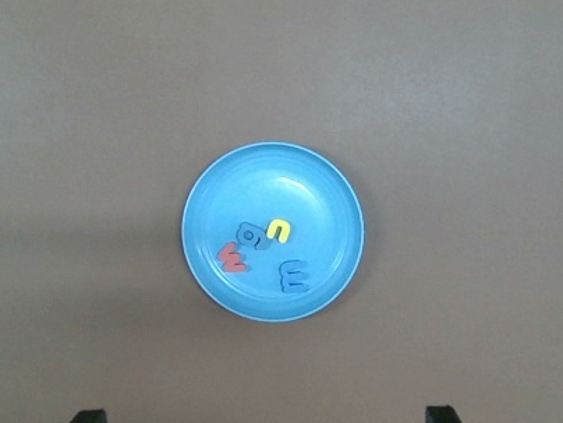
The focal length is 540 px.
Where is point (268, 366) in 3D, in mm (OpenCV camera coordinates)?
(-15, 181, 628)

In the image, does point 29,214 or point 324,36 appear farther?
point 29,214

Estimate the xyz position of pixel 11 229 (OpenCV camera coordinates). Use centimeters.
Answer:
(-30.8, 2.1, 62.7)

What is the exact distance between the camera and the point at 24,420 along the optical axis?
0.65 m

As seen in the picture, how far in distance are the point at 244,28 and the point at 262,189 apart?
175mm

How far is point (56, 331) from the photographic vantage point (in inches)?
25.12

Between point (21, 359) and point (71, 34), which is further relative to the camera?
point (21, 359)

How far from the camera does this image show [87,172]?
615mm

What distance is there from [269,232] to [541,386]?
36.5 cm

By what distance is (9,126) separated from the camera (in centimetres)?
61.4

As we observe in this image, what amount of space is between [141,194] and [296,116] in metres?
0.19

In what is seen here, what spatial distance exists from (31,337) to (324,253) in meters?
0.36

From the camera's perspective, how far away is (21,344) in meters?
0.64

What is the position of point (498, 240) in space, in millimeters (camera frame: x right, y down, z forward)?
(245, 33, 597)

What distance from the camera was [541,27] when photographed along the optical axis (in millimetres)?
570

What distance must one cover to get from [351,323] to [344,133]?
0.22 metres

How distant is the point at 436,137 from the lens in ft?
1.93

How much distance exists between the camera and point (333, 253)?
0.60 metres

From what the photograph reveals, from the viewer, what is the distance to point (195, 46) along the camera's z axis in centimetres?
59.3

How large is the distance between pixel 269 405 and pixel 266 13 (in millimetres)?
445
